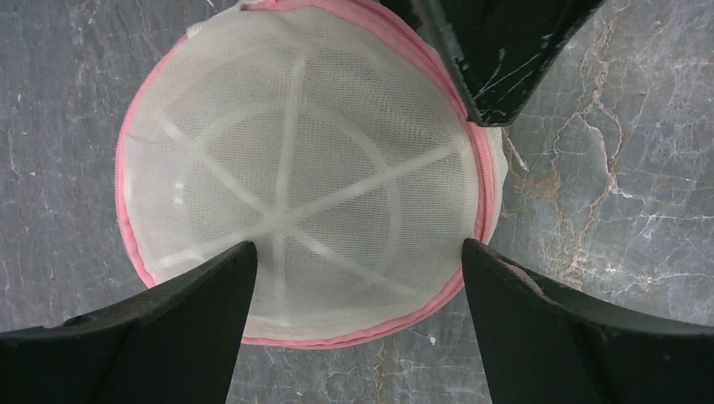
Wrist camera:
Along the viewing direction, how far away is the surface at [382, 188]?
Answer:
14 cm
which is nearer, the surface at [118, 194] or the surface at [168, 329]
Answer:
The surface at [168, 329]
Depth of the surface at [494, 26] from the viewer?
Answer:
8 cm
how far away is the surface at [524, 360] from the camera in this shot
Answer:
9 cm
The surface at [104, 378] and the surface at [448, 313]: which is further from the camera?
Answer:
The surface at [448, 313]
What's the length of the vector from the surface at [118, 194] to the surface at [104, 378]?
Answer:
12 cm
